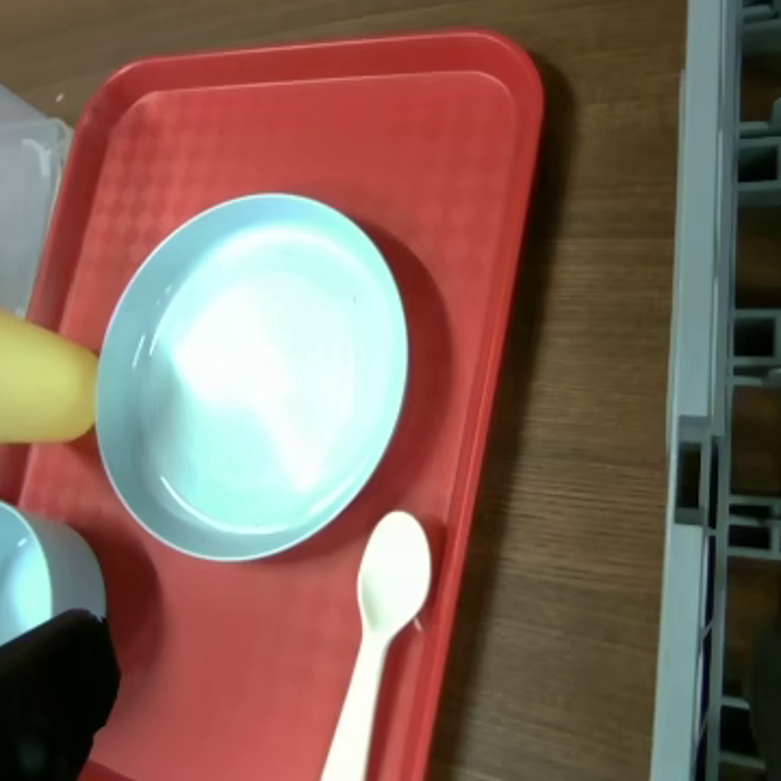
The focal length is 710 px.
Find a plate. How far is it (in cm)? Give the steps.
Location: (254, 343)
Endpoints: (206, 558), (296, 198)
Span in pixels = √((296 − 206)² + (558 − 198)²) = 371 px
Actual span ≈ 18.5 cm
Depth = focal length × actual span / span in pixels = 710 × 18.5 / 371 = 35.4 cm
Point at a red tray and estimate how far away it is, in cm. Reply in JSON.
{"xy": [380, 126], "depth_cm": 36.7}
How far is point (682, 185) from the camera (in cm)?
20.3
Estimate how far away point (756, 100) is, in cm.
29.4
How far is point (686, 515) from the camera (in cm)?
18.5
